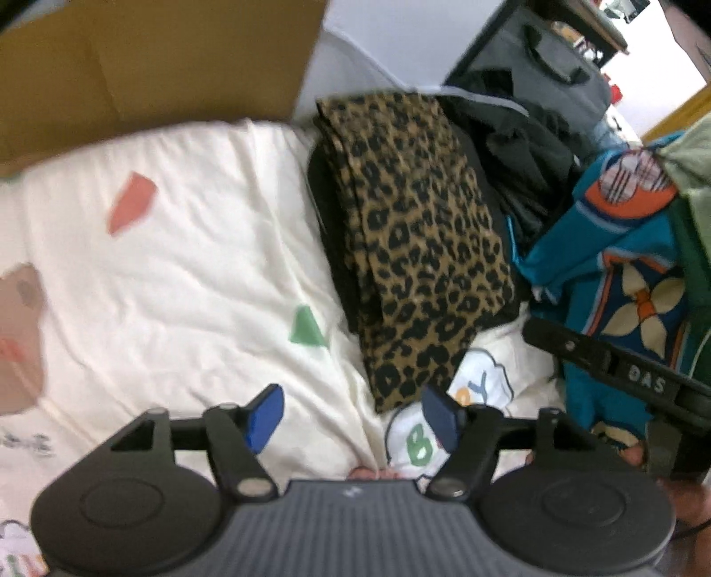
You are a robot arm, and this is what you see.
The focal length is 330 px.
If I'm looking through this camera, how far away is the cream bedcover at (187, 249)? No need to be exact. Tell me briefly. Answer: About 26 centimetres from the camera.
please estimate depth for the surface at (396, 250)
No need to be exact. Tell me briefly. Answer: Somewhere near 28 centimetres.
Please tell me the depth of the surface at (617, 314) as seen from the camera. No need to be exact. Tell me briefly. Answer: 29 centimetres from the camera.
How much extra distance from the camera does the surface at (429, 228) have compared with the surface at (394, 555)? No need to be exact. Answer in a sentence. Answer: The gap is 25 centimetres.
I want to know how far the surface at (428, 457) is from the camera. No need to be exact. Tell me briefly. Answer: Somewhere near 27 centimetres.
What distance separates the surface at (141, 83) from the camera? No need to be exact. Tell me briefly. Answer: Estimated at 22 centimetres.
